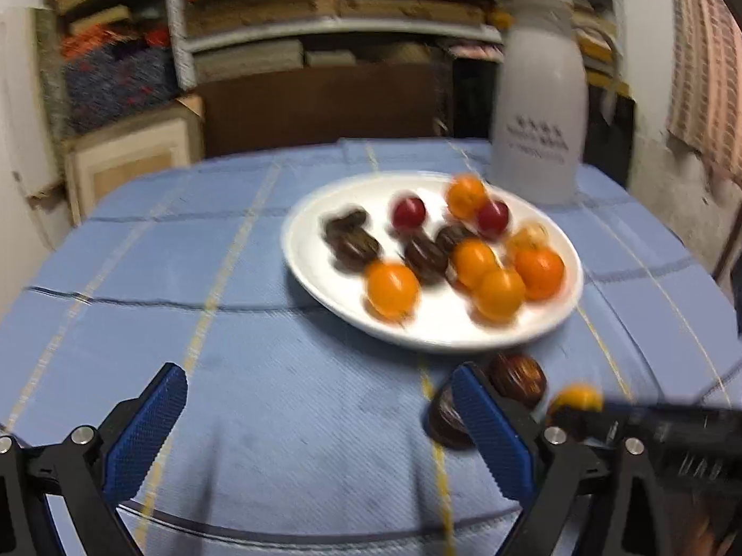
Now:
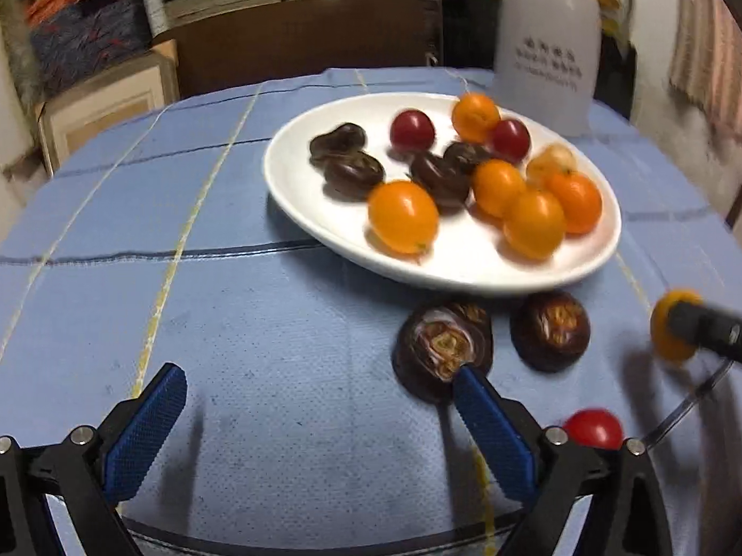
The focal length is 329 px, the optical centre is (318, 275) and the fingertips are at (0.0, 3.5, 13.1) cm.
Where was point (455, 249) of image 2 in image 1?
[433, 316]
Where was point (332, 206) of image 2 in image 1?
[336, 277]
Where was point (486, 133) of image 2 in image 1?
[473, 213]
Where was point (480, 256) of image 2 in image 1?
[454, 321]
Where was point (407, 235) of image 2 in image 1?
[394, 305]
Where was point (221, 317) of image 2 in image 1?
[243, 360]
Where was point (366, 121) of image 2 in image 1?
[369, 200]
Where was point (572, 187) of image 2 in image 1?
[538, 262]
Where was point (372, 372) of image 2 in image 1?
[360, 406]
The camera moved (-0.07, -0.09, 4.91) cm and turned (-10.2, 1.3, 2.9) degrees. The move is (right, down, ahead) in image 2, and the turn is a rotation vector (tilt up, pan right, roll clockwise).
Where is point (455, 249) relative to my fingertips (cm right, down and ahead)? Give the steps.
Same point in image 1: (433, 316)
Lens distortion: too large to triangulate
Depth ≈ 17.3 cm
Right of the camera ≈ 7.7 cm
Down from the camera ≈ -1.5 cm
From the fingertips = (right, down, depth) − fingertips = (7.7, -1.5, 17.3) − (0.0, 3.5, 13.1) = (7.7, -5.0, 4.2) cm
If I closed now, would that point be between the fingertips? no
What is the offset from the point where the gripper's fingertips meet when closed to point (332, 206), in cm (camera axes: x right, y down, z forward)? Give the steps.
Same point in image 1: (336, 277)
Lens distortion: too large to triangulate
Depth ≈ 20.7 cm
Right of the camera = (x − centre x) × depth / focal length = (332 − 318) × 20.7 / 329 = 0.9 cm
Down from the camera = (y − centre y) × depth / focal length = (206 − 275) × 20.7 / 329 = -4.3 cm
From the fingertips = (right, down, depth) − fingertips = (0.9, -4.3, 20.7) − (0.0, 3.5, 13.1) = (0.9, -7.8, 7.6) cm
If I closed now, would that point be between the fingertips? no
